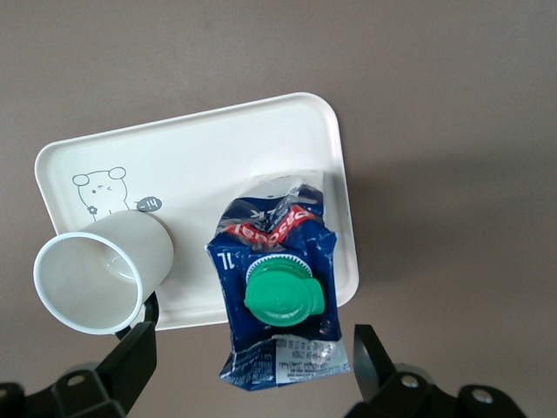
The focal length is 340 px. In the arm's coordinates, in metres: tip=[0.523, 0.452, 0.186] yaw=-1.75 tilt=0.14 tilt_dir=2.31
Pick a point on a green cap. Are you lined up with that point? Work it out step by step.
Green cap: pixel (283, 293)
Going straight down, the gripper lands at: (258, 333)
Offset right in the image ≈ 0.013 m
Offset up in the image ≈ 0.026 m
Image right, in the arm's axes = (cos(yaw), sin(yaw)) = (cos(-1.75), sin(-1.75)) = (-0.178, -0.984)
Image up, in the arm's axes = (-sin(yaw), cos(yaw)) = (0.984, -0.178)
Move = offset right × image right + offset up × image up = 0.013 × (-0.178, -0.984) + 0.026 × (0.984, -0.178) = (0.023, -0.017) m
Goal = tip + move = (0.523, 0.452) + (0.023, -0.017) = (0.546, 0.435) m
Length of the move = √(0.023² + (-0.017)²) = 0.029 m
Lined up (within 0.02 m)? 0.029 ≥ 0.02, so no
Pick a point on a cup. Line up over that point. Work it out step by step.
Cup: pixel (96, 273)
Going straight down, the gripper lands at: (258, 333)
Offset right in the image ≈ -0.194 m
Offset up in the image ≈ -0.045 m (measured in the arm's xy plane; from this camera angle, the point appears above the landing spot)
Image right, in the arm's axes = (cos(yaw), sin(yaw)) = (cos(-1.75), sin(-1.75)) = (-0.178, -0.984)
Image up, in the arm's axes = (-sin(yaw), cos(yaw)) = (0.984, -0.178)
Move = offset right × image right + offset up × image up = -0.194 × (-0.178, -0.984) + (-0.045) × (0.984, -0.178) = (-0.010, 0.199) m
Goal = tip + move = (0.523, 0.452) + (-0.010, 0.199) = (0.513, 0.651) m
Length of the move = √((-0.010)² + 0.199²) = 0.199 m
Lined up to begin with (within 0.02 m)? 0.199 ≥ 0.02, so no
